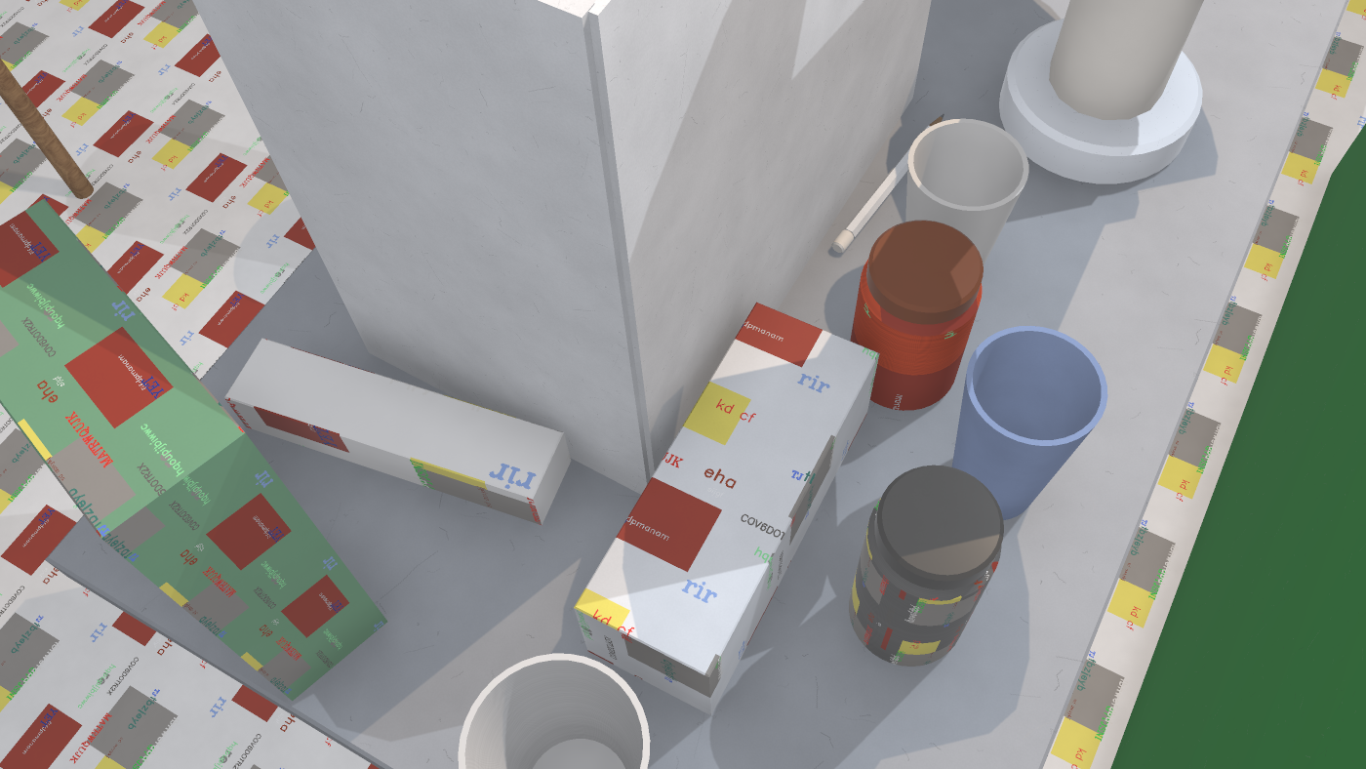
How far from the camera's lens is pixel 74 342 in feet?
1.544

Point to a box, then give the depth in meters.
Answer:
[165,463], 0.442 meters

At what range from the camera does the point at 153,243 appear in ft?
5.561

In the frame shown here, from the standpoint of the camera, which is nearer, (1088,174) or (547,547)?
(547,547)

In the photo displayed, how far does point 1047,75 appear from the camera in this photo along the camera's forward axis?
0.770m

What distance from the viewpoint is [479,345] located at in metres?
0.619

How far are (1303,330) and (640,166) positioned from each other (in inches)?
45.91

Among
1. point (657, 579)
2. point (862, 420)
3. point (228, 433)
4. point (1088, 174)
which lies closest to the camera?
point (228, 433)

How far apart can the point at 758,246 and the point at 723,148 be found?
12.1cm

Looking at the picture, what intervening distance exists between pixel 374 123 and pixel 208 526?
17.5 cm

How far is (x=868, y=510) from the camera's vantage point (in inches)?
25.97

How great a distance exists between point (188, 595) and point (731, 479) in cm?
25.4

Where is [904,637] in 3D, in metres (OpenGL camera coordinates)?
(0.107, -0.122, -0.573)

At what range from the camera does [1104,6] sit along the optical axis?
0.686m

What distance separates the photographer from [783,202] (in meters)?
0.637

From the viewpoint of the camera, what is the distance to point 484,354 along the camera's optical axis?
626 mm

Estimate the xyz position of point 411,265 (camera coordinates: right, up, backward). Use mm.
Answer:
(-133, 58, -583)

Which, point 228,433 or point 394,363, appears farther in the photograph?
point 394,363
